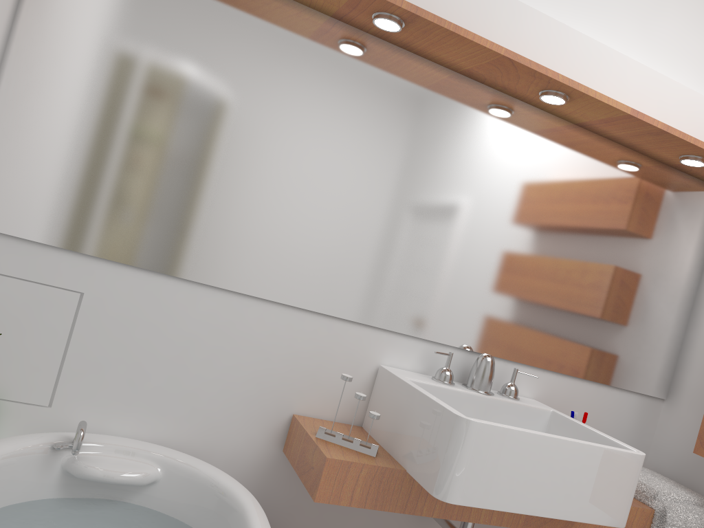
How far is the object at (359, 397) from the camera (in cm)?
177.9
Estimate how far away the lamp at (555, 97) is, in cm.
198.0
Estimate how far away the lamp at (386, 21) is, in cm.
176.3
